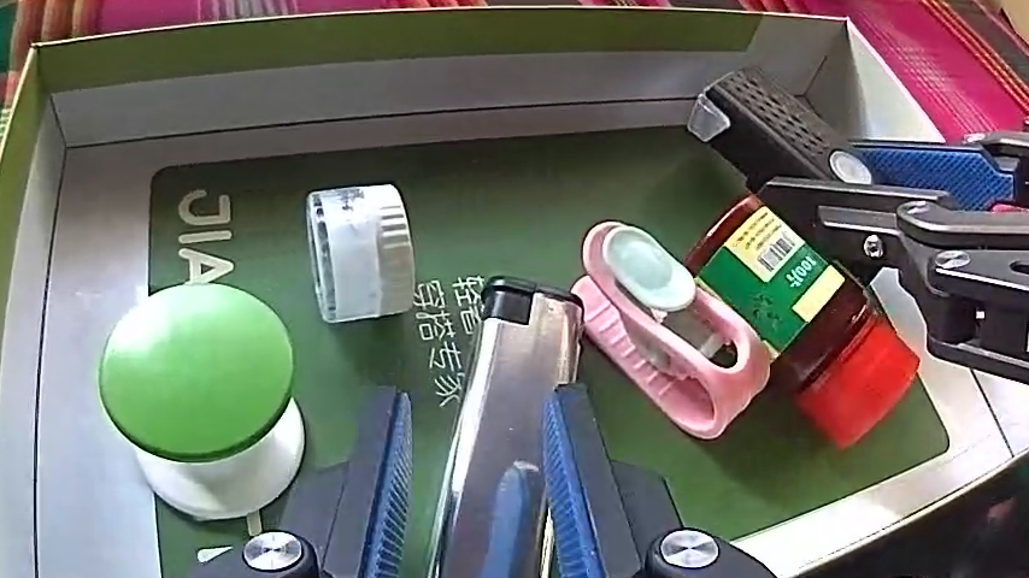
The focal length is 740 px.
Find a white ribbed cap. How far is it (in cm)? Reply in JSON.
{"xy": [357, 235], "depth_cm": 14.2}
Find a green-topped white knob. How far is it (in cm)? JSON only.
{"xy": [197, 382], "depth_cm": 11.1}
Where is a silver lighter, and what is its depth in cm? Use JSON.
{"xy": [497, 460], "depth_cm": 12.7}
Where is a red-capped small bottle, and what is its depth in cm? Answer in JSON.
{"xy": [797, 313], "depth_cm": 14.6}
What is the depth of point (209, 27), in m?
0.165
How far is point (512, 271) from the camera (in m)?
0.175
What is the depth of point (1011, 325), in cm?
9.9
